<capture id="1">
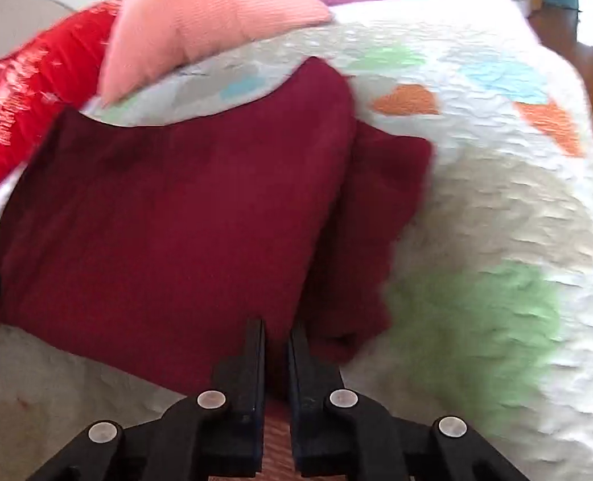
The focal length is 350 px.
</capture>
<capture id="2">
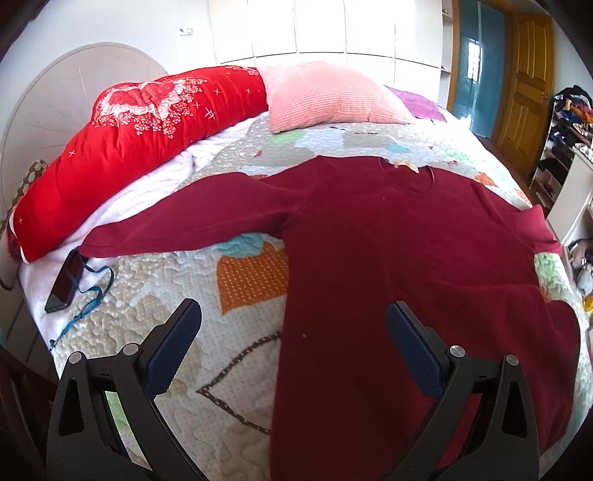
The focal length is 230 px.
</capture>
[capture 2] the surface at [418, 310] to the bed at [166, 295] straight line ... 10.1 inches.
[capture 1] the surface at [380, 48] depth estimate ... 14.8 inches.
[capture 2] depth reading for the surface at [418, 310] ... 7.1 inches.
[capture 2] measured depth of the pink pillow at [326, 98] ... 18.6 inches.
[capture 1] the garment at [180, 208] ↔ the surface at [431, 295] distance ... 6.8 inches.
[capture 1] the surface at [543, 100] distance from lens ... 9.9 inches.
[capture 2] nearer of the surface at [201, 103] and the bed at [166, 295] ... The bed at [166, 295].
